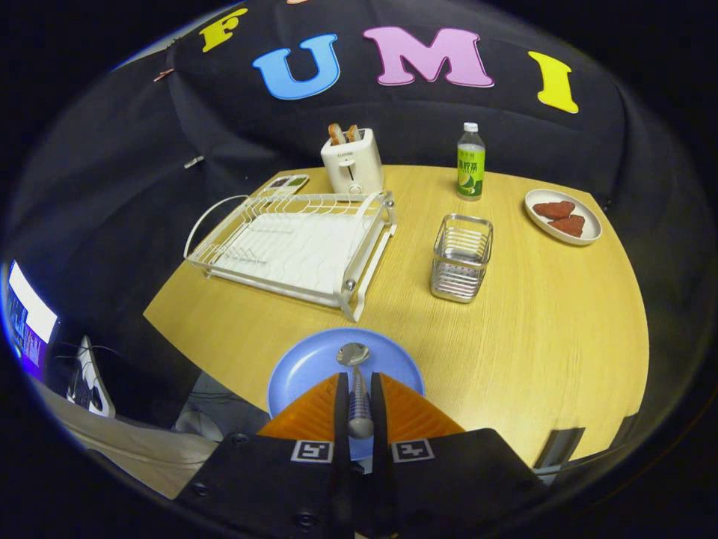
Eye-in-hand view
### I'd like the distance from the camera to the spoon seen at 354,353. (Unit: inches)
10

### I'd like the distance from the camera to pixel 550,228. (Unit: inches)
14

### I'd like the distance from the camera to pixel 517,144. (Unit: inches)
21

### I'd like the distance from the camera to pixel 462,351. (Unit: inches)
10

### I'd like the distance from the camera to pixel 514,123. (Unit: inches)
19

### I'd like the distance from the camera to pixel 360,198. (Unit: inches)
18

